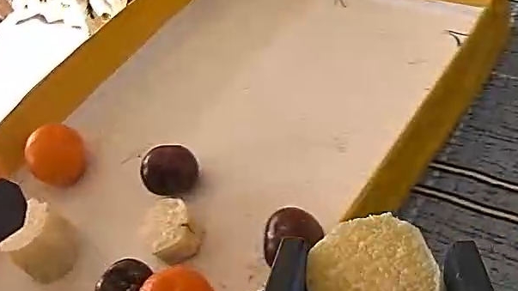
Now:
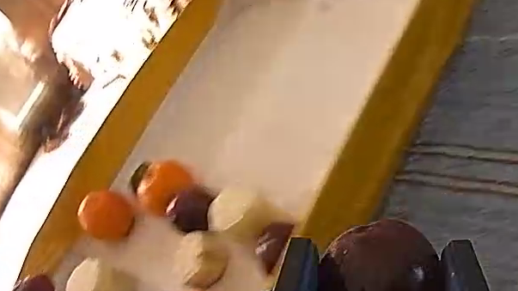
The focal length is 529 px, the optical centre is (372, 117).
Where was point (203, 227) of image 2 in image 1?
[179, 194]
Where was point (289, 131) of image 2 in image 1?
[291, 116]
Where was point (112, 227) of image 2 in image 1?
[62, 169]
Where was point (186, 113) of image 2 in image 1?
[165, 68]
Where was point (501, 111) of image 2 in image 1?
out of view
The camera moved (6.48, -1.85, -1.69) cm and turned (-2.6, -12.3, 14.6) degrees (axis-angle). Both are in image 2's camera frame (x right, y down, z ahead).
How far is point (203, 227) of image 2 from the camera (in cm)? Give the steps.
Same point in image 1: (179, 194)
Lens distortion: too large to triangulate
Depth ≈ 27.9 cm
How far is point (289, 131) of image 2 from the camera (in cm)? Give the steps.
Same point in image 1: (291, 116)
Lens distortion: small
Corrected for the turn = (291, 116) rotated by (2.6, 12.3, -14.6) degrees = (403, 98)
Disparity in x = 403 − 289 = 114 px
Pixels from centre = 403 − 372 = 31 px
Depth = (focal length × move right − pixels from centre × move ahead) ÷ disparity = (529 × 6.48 − 31 × (-1.69)) ÷ 114 = (3427.92 − (-52.39)) ÷ 114 = 3480.31 ÷ 114 = 30.5 cm
